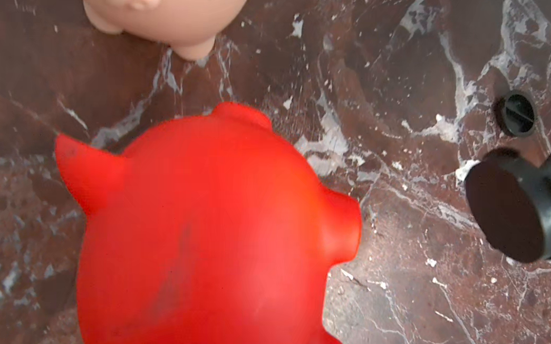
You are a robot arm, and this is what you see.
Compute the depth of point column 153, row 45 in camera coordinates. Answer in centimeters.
21.4 cm

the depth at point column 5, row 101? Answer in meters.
0.183 m

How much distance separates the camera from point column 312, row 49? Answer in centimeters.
24.8 cm

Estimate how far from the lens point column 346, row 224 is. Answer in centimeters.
12.5 cm

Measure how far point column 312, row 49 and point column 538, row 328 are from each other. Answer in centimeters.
25.5 cm

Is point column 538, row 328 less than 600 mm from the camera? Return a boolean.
true

